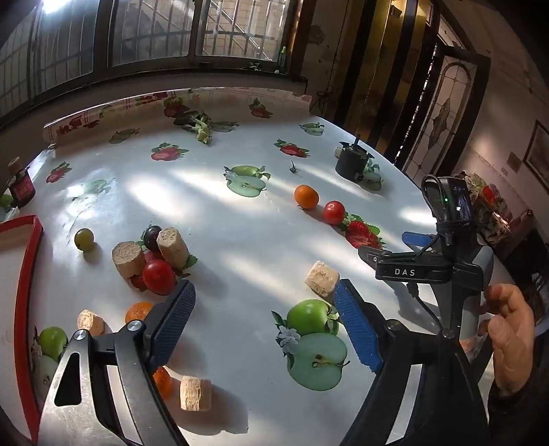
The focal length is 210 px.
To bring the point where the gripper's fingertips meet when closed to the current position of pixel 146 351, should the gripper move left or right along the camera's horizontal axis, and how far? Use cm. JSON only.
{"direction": "left", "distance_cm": 4.3}

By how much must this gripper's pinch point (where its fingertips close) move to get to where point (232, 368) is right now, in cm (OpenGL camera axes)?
(-2.5, -8.2, -1.2)

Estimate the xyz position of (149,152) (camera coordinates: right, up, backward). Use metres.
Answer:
(-0.229, 0.146, -0.363)

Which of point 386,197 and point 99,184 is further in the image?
point 386,197

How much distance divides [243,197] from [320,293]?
0.564 feet

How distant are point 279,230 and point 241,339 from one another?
0.470 feet

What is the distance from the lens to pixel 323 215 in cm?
29.9

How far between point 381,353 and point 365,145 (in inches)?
20.22

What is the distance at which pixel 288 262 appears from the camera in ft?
0.76

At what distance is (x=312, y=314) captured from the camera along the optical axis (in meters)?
0.19

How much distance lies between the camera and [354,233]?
0.28 meters

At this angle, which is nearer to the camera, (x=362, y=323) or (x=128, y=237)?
(x=362, y=323)

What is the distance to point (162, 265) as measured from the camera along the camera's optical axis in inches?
6.80

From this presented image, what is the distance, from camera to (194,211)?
0.866 ft

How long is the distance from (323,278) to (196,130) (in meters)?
0.41

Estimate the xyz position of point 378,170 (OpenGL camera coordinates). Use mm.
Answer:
(255, 122, -411)

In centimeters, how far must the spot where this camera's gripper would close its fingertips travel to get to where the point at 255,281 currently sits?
8.1

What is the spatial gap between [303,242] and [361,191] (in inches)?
7.88

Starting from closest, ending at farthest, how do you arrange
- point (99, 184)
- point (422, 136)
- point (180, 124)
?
point (99, 184) < point (180, 124) < point (422, 136)

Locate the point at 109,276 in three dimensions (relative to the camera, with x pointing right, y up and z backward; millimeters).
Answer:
(-163, -55, -176)

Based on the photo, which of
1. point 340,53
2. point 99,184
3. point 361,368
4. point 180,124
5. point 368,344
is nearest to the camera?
point 368,344

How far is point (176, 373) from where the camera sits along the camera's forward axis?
12.9 cm

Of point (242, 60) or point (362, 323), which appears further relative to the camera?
point (242, 60)

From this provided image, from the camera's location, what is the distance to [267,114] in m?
0.62

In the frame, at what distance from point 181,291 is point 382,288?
22.7 centimetres

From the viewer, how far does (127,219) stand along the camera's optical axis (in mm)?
234

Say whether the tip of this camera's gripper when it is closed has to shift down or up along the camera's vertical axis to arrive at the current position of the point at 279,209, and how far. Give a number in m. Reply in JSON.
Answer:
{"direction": "up", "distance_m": 0.057}
